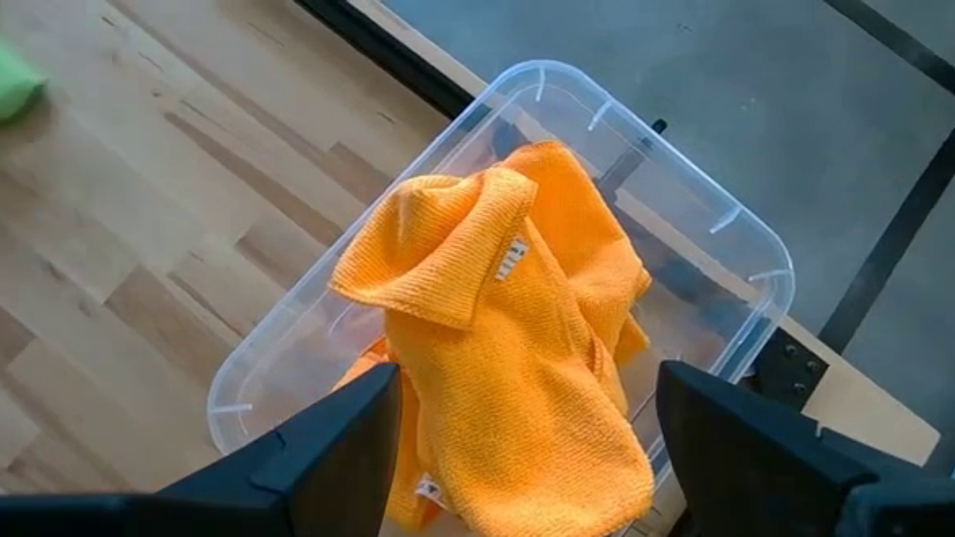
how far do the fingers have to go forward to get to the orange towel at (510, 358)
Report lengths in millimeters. 135 mm
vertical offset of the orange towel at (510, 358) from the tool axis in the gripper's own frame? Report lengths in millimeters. down 64 mm
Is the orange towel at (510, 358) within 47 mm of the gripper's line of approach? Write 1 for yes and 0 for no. 0
